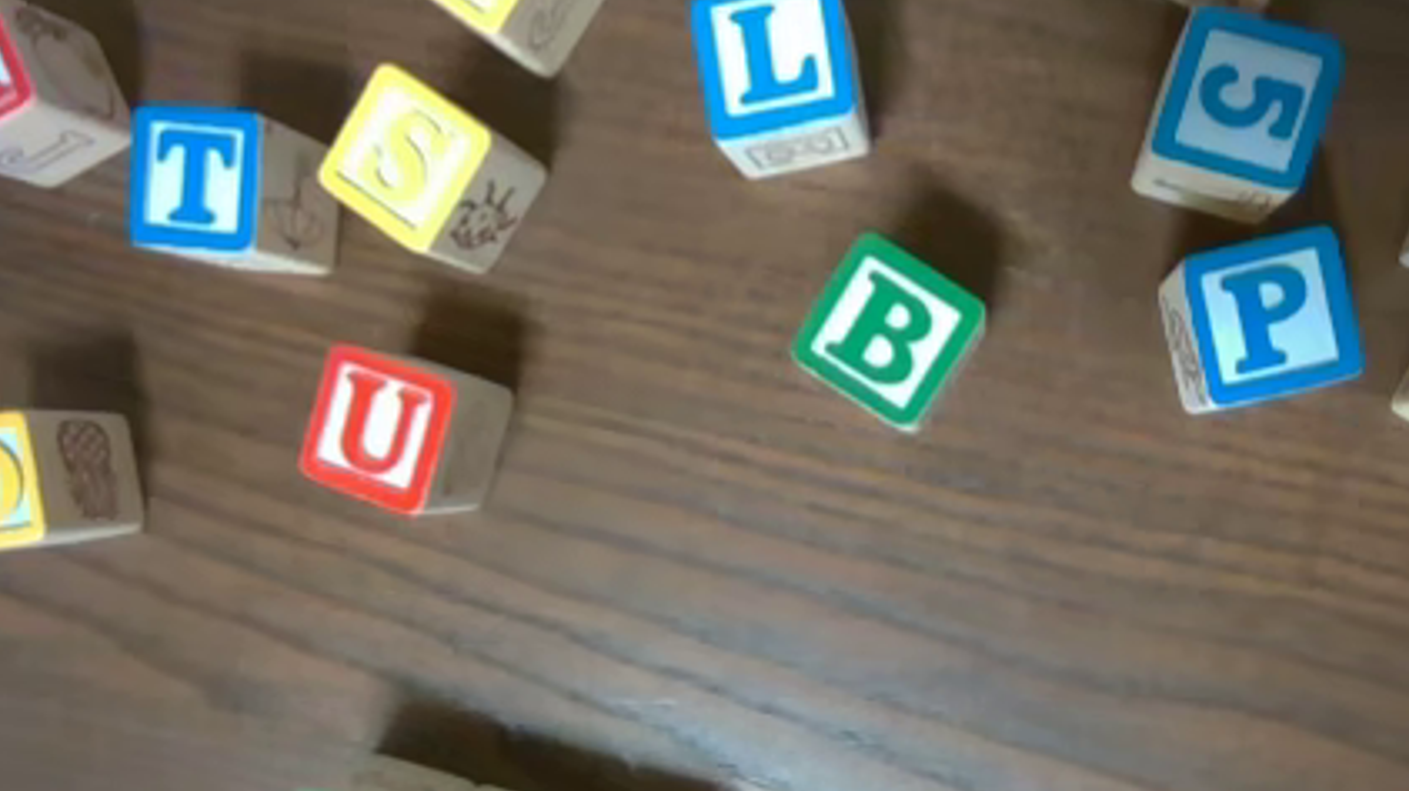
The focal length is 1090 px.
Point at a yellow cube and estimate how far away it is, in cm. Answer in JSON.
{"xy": [15, 495], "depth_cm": 24.5}
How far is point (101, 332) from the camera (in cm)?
27.2
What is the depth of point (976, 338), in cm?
22.4
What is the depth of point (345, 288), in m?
0.263
